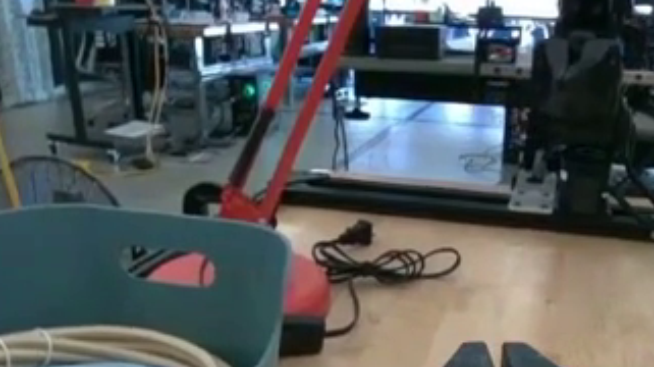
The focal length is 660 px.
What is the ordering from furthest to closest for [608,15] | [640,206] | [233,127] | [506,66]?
[233,127], [506,66], [640,206], [608,15]

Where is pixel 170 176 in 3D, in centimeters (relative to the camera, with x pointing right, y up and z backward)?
(-93.6, 3.1, -424.5)

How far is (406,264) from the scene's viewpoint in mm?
613

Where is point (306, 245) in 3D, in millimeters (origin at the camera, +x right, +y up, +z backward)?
(-19, -65, -686)

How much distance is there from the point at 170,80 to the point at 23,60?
120.4cm

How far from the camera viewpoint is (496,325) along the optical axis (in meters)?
0.502

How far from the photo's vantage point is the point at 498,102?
1.076 meters

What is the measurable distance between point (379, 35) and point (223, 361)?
88.5 cm

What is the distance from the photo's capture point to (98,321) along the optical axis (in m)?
0.415

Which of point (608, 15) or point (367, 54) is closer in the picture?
point (608, 15)

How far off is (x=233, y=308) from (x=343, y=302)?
17.8cm

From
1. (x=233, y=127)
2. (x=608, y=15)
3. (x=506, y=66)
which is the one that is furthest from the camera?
(x=233, y=127)

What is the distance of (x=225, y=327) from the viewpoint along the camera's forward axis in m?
0.391

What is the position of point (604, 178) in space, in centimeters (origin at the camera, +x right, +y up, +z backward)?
(30.7, 0.7, -70.1)

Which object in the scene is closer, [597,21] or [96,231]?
[96,231]

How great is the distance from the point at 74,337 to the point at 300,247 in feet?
1.065

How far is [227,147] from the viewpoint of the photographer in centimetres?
493.5

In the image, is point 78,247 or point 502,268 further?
point 502,268

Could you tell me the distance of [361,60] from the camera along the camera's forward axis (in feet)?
3.840

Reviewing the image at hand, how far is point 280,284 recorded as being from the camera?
0.349 meters

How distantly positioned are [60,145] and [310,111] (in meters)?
4.653

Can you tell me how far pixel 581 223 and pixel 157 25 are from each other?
14.799ft

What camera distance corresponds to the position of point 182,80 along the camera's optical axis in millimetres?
5046
